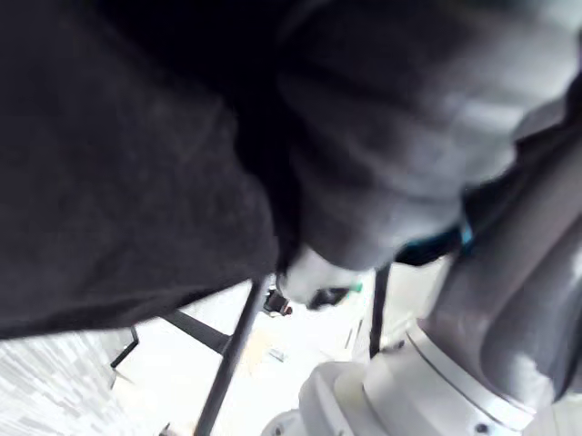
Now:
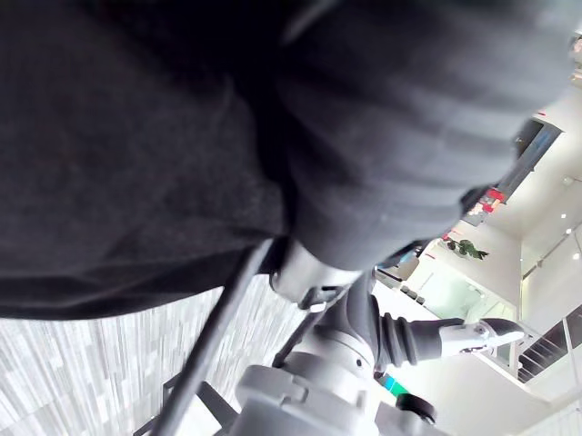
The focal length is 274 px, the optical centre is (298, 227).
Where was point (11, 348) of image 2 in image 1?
out of view
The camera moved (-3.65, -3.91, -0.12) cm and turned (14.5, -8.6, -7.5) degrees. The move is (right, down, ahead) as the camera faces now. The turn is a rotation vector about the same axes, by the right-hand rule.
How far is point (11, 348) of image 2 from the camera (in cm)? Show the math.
Same point in image 1: out of view, so can't triangulate
Estimated depth ≈ 76.3 cm
